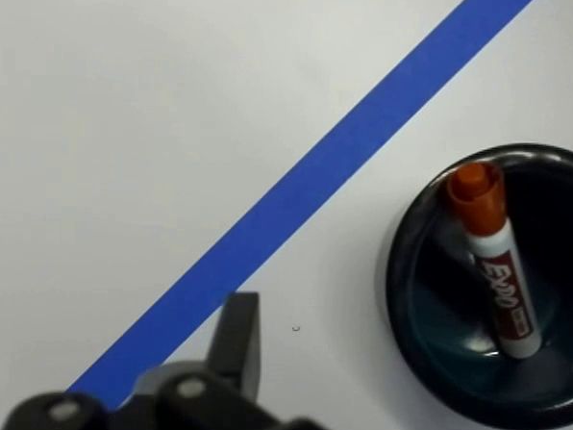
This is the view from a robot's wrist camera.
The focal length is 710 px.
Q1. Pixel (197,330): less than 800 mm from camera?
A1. yes

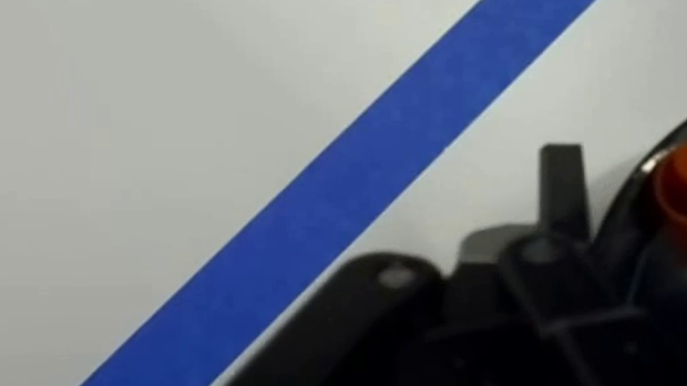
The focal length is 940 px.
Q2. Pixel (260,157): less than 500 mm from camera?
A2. yes

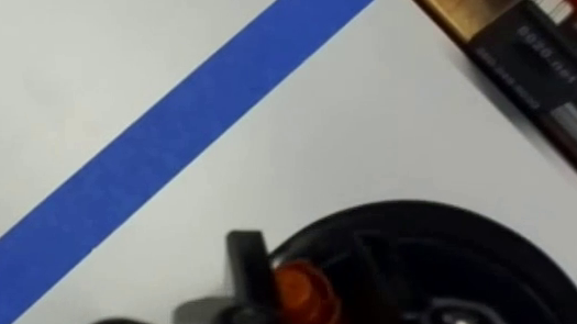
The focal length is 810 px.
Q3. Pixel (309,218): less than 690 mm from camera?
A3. yes

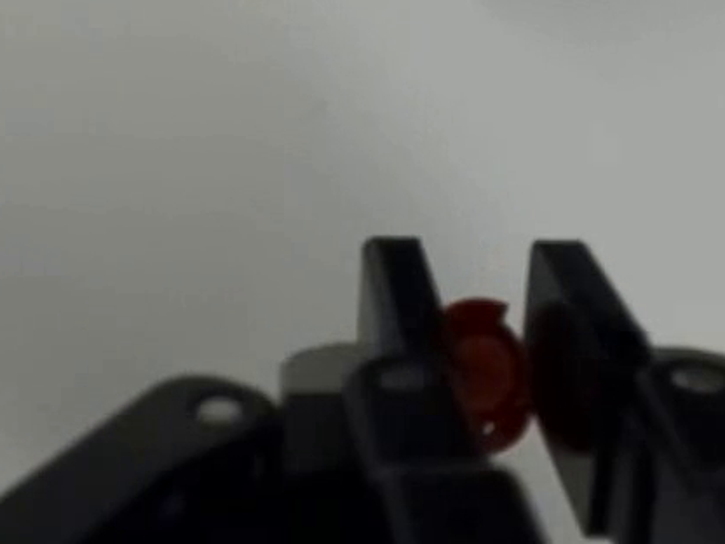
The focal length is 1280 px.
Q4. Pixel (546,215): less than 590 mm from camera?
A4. yes

